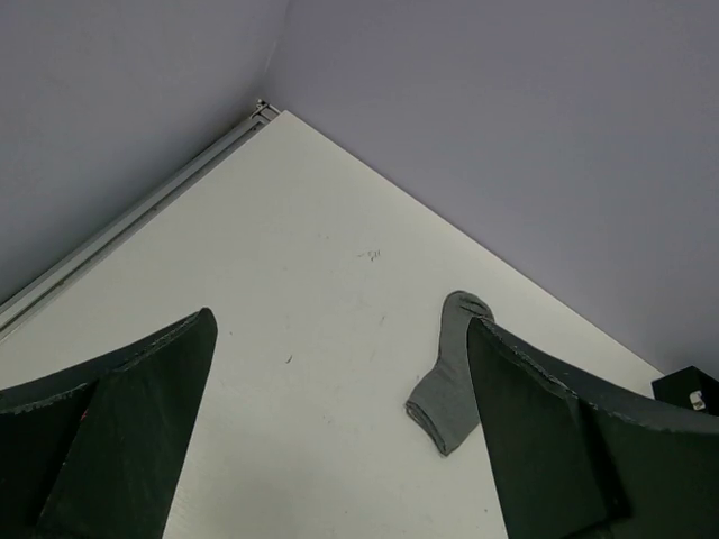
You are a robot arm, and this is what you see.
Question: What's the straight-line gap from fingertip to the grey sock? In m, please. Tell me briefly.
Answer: Something like 0.423 meters.

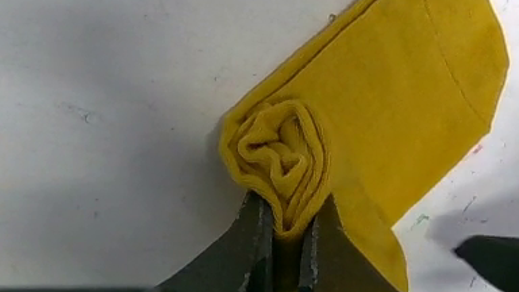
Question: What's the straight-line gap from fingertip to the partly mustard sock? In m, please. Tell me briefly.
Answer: Something like 0.050 meters.

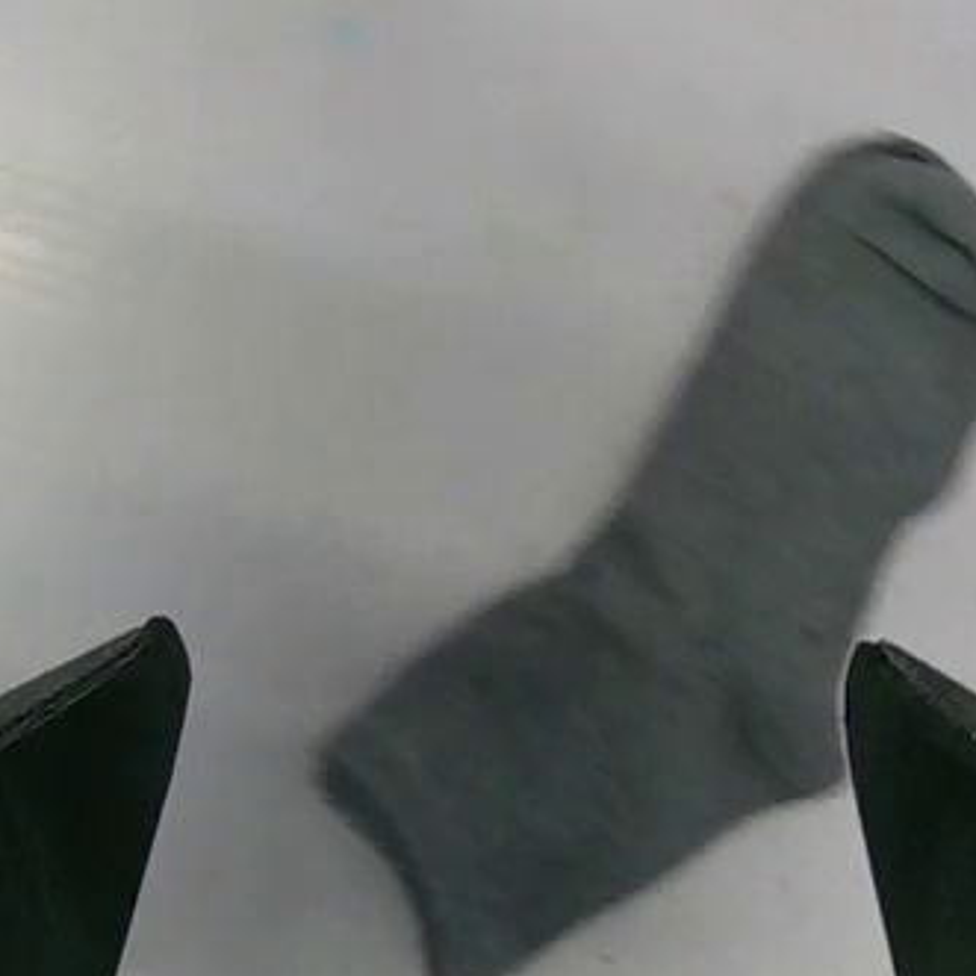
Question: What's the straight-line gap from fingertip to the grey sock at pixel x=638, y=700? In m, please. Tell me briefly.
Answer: Something like 0.149 meters.

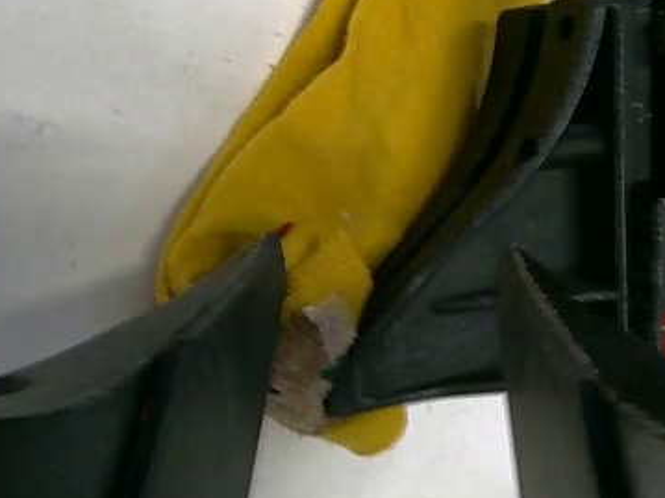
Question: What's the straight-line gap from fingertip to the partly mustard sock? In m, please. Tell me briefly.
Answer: Something like 0.045 meters.

